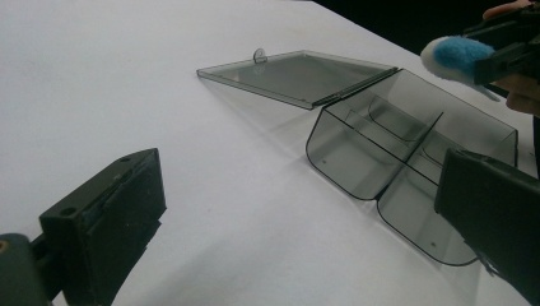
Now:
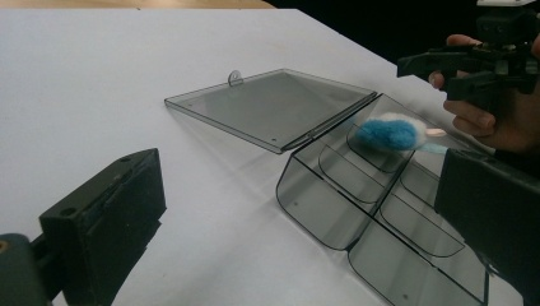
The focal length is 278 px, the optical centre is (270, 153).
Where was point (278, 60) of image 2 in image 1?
[298, 43]
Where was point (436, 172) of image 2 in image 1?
[457, 142]
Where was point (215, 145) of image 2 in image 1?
[246, 111]
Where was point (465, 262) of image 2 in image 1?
hidden
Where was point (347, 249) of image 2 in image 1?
[376, 198]
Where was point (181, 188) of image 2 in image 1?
[217, 143]
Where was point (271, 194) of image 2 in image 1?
[301, 152]
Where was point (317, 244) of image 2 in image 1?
[346, 196]
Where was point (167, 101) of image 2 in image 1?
[199, 71]
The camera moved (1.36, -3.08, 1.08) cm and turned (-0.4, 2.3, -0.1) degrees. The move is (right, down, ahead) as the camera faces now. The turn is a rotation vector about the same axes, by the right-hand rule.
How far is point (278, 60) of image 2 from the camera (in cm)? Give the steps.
In image 1: (298, 43)
Lens distortion: small
Corrected for the turn = (298, 43) rotated by (0.4, -2.3, 0.1) degrees = (287, 41)
Parallax in y = 41 - 60 = -19 px
Pixels from centre = 41 - 153 = -112 px
Depth = (focal length · move down - pixels from centre · move ahead) / parallax = (278 · (-3.08) - (-112) · 1.08) / (-19) = (-856.24 - (-120.96)) / (-19) = -735.28 / (-19) = 38.7 cm
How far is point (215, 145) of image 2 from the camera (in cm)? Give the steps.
In image 1: (246, 111)
Lens distortion: small
Corrected for the turn = (246, 111) rotated by (0.4, -2.3, 0.1) degrees = (235, 109)
Parallax in y = 109 - 145 = -36 px
Pixels from centre = 109 - 153 = -44 px
Depth = (focal length · move down - pixels from centre · move ahead) / parallax = (278 · (-3.08) - (-44) · 1.08) / (-36) = (-856.24 - (-47.52)) / (-36) = -808.72 / (-36) = 22.5 cm
